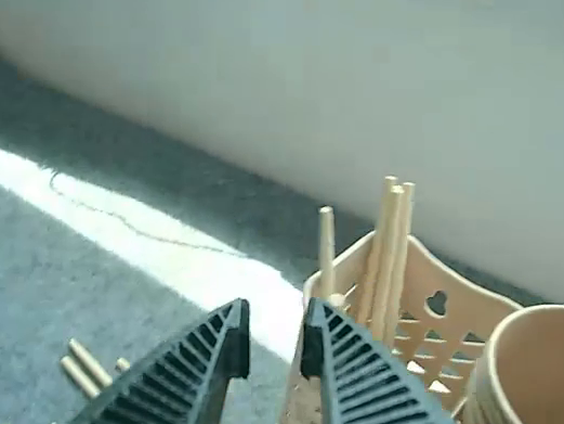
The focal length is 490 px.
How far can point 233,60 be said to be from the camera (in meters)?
0.458

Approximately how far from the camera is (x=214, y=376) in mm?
104

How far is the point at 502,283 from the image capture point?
1.479ft

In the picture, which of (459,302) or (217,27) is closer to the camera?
(459,302)

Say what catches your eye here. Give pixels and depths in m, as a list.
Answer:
- pale wall (355, 66): 0.404 m
- chopsticks (86, 365): 0.326 m
- basket (399, 306): 0.250 m
- cups (551, 382): 0.201 m

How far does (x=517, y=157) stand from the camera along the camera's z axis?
38.5 cm

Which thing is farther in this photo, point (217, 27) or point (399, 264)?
point (217, 27)

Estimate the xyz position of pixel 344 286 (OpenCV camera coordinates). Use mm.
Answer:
(29, 35, 227)

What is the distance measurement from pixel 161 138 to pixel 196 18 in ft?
0.475

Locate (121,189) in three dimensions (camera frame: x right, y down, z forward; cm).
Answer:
(-15.5, -2.2, 47.1)

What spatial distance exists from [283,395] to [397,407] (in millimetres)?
263

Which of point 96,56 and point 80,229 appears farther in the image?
point 96,56

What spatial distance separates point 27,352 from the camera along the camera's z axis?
13.02 inches

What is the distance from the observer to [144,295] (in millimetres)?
380

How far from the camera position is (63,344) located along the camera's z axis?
1.112 feet

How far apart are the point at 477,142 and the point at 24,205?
1.287 feet

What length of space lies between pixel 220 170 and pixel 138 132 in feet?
0.361

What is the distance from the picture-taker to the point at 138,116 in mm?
562
